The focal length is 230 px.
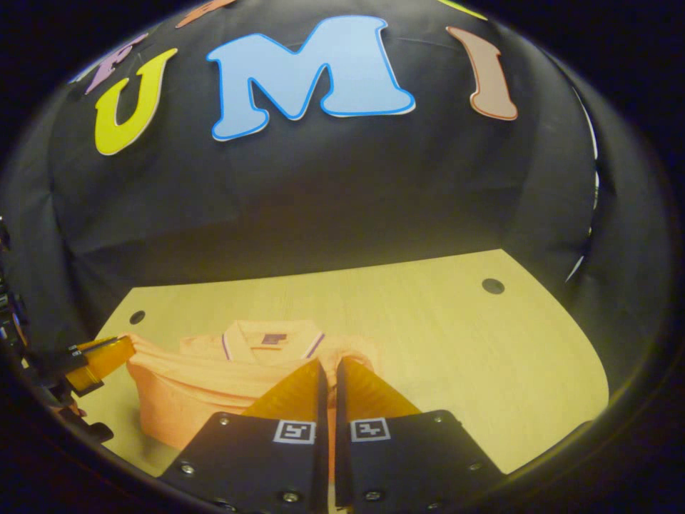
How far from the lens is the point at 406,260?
51.6 cm

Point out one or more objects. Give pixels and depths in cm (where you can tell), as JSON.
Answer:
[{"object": "collar", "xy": [273, 339], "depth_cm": 33.5}, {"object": "shirt", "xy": [193, 392]}, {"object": "table", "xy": [477, 356], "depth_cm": 27.9}]

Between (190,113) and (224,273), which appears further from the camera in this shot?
(224,273)

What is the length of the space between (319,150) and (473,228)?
0.390 metres

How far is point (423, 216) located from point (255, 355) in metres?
0.427

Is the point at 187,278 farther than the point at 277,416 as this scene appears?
Yes

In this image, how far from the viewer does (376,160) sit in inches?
14.34

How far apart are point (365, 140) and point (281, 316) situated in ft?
1.260

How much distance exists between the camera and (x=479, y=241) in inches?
19.84

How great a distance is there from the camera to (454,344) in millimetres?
310

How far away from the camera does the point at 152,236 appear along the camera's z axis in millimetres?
397

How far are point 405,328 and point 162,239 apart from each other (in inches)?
21.85

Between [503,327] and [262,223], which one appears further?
[262,223]

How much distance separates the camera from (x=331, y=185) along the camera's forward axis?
15.27 inches

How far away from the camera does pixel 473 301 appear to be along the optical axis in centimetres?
38.6

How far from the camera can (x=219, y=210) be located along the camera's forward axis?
39.1cm

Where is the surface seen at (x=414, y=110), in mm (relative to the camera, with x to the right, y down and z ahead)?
(129, -287, 302)

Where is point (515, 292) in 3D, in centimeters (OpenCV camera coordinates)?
(38.0, 8.3, 38.7)
